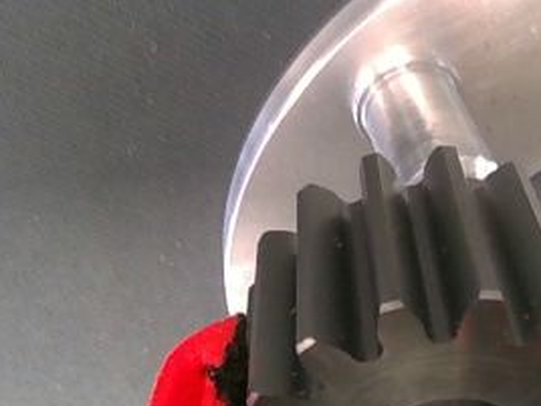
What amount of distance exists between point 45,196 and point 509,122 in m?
0.075

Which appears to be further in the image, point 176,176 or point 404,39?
point 176,176

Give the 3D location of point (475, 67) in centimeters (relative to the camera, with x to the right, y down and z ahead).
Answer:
(3.0, -2.0, 11.3)

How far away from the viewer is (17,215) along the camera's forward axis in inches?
5.16

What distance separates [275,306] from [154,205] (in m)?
0.057

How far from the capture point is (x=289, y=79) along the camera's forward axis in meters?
0.117

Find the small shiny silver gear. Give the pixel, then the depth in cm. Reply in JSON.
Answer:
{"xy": [443, 380], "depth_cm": 7.2}

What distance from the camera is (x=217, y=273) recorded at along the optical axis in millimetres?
144

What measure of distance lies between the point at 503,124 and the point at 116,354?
0.085 meters

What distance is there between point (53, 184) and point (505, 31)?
74 millimetres

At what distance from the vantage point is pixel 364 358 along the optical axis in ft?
0.232

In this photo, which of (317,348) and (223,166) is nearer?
(317,348)

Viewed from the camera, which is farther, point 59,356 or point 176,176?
point 59,356

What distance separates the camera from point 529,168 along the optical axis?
0.127 metres

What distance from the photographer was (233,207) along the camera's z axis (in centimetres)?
12.9

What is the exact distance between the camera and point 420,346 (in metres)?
0.070

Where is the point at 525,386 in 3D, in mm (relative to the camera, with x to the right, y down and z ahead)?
(24, 17, 72)

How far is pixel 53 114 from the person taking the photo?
0.393 feet
